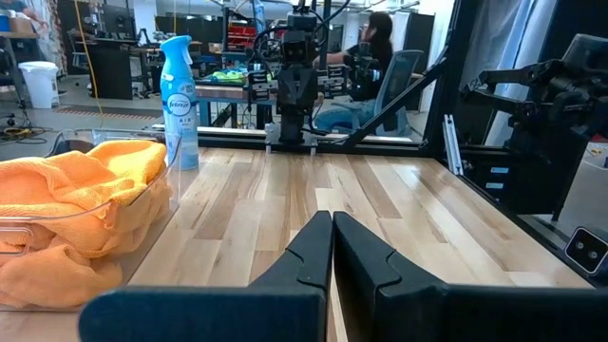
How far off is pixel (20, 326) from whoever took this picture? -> approx. 0.268 metres
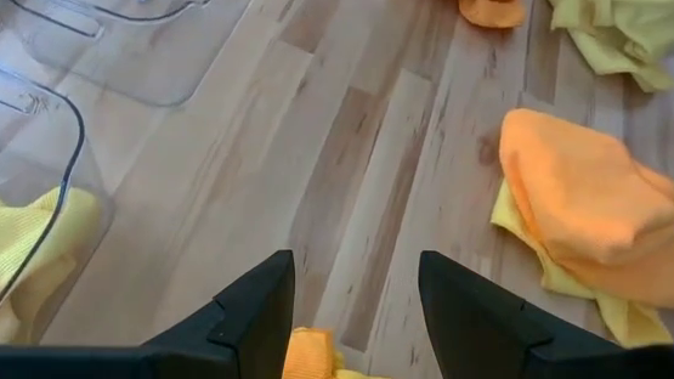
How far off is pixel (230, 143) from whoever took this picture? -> approx. 0.338 metres
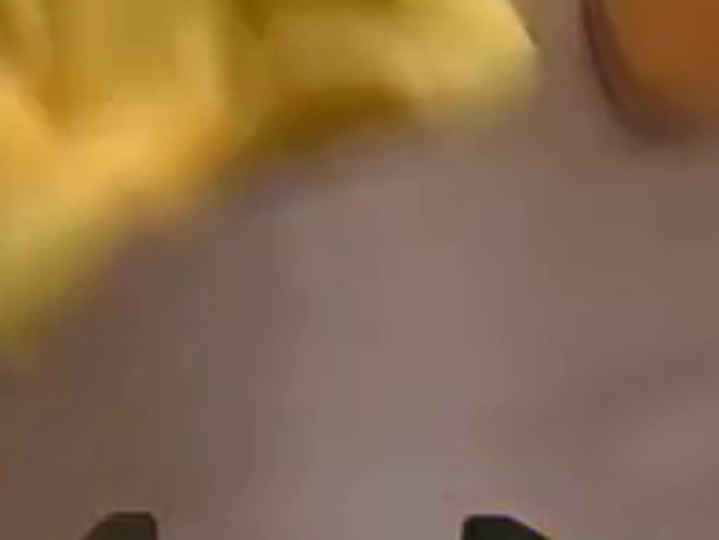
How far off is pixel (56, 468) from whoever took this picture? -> approx. 0.265 metres
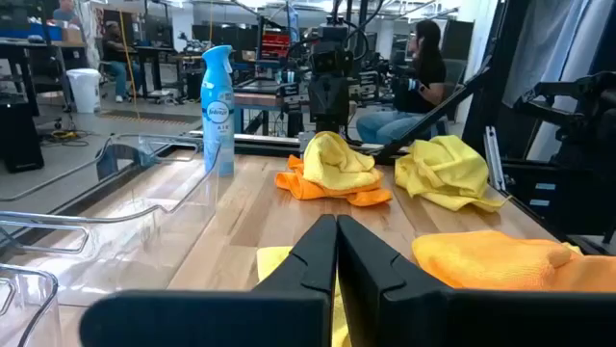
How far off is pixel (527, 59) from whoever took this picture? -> approx. 2.551 metres
